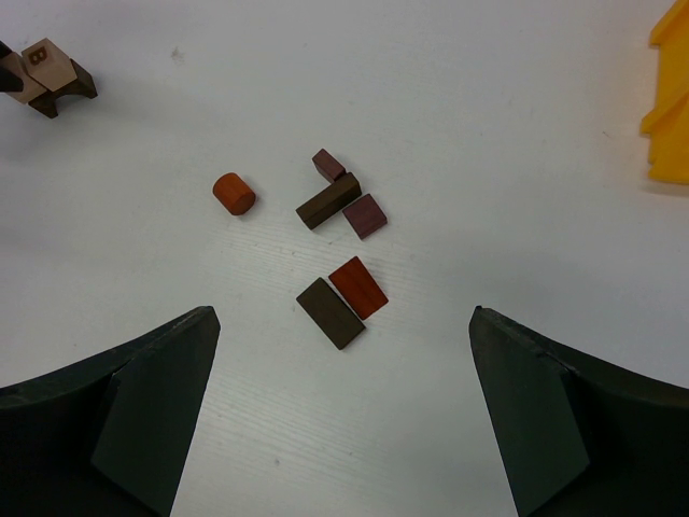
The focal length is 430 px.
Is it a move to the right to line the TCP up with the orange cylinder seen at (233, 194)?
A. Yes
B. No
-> B
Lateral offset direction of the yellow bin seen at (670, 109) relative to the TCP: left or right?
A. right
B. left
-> A
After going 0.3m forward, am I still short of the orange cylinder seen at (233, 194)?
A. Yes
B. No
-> B
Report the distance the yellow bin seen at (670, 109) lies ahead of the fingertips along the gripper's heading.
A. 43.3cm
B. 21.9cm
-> B
